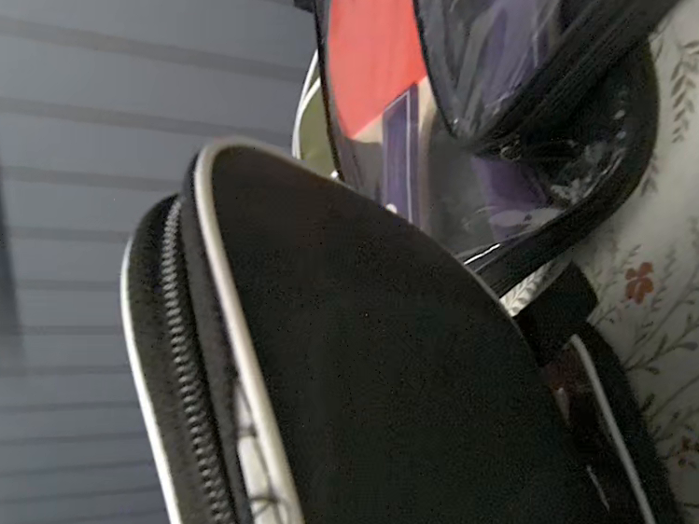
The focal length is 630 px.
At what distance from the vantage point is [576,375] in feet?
0.741

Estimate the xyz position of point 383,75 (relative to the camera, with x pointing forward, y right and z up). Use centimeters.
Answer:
(34.8, 2.0, 9.0)

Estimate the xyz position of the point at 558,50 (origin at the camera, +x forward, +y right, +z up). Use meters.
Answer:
(0.215, 0.072, 0.065)

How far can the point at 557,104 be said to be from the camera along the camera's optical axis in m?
0.232

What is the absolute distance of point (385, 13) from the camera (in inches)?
13.78

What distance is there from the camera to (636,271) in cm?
22.8

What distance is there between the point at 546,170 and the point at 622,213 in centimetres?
3.4

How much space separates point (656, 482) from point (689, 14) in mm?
150

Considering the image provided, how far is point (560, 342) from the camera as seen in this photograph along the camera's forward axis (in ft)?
0.749

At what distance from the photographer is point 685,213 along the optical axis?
8.22 inches

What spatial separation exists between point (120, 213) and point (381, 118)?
1.088 feet

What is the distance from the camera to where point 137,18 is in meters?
0.507

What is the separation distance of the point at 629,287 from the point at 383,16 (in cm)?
19.7

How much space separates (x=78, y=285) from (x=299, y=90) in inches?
10.69

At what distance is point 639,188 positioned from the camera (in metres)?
0.231

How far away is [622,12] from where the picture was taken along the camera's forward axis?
198 millimetres

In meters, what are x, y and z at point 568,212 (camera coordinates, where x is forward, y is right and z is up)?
(0.240, 0.086, 0.017)
